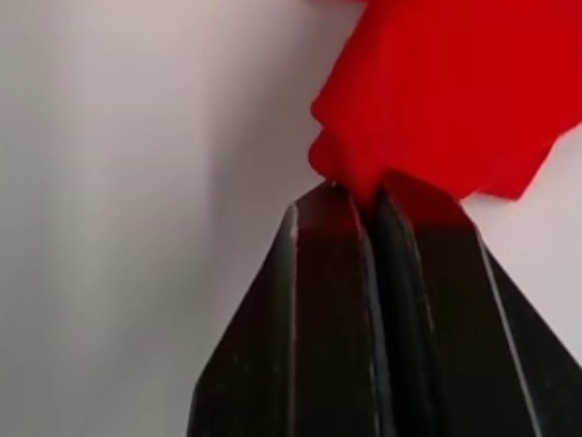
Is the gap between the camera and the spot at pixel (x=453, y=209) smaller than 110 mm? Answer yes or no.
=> Yes.
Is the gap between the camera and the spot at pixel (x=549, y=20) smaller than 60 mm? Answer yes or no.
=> No.
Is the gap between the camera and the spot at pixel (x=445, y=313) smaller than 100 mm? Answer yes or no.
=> Yes.
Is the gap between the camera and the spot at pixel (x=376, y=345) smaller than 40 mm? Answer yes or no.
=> No.
